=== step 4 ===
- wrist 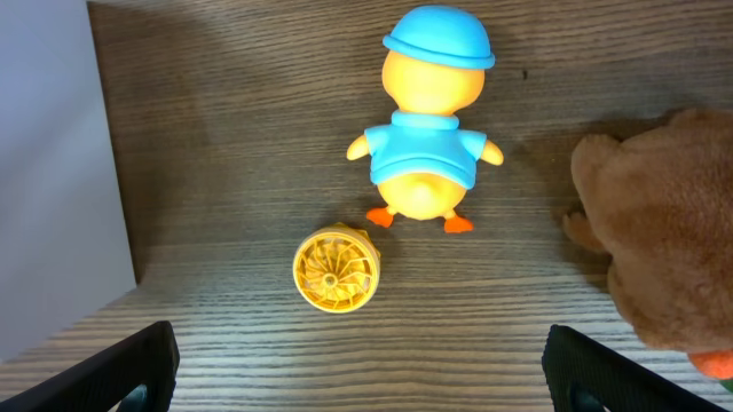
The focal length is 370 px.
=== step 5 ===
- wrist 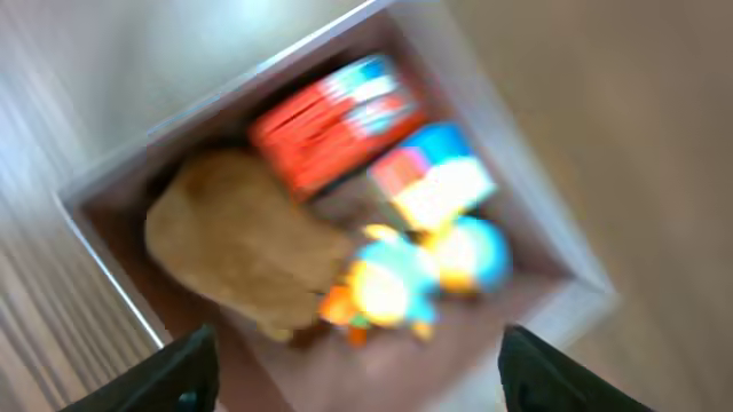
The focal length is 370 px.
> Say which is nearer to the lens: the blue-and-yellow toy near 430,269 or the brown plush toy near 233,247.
The brown plush toy
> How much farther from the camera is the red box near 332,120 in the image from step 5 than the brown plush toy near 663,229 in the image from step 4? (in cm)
4.2 centimeters
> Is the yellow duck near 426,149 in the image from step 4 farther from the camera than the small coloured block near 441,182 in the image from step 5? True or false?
False
